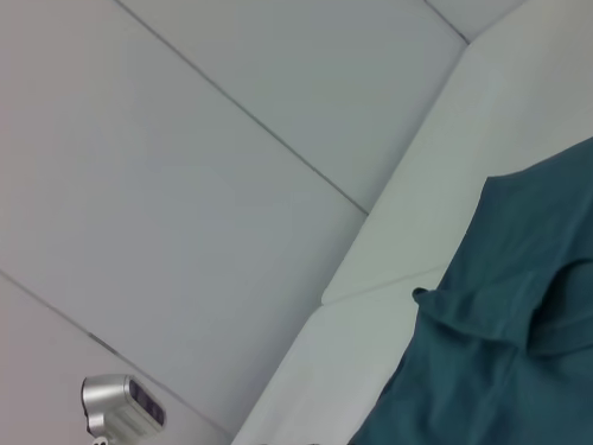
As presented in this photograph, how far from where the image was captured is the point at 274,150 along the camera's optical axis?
43.33 inches

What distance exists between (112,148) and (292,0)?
0.384 m

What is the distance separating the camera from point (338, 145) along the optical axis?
3.743 feet

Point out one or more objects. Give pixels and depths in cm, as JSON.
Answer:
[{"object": "shirt", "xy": [552, 404], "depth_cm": 45.9}]

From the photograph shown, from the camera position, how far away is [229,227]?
1.056 metres

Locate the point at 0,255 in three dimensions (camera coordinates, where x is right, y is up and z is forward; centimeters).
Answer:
(-37.9, -4.2, 94.4)

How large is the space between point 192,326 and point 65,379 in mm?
175

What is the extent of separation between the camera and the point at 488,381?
1.717ft

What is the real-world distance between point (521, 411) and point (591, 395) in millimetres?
56

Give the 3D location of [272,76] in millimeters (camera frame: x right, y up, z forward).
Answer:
(-38, 228, 1120)

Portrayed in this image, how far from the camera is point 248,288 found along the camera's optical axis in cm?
105.2

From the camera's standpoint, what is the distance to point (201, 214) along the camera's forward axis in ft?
3.428

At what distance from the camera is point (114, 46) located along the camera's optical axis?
40.81 inches

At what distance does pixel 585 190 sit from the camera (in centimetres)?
59.6

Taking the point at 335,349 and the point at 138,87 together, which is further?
the point at 138,87

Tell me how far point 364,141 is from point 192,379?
17.98 inches

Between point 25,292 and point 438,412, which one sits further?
point 25,292
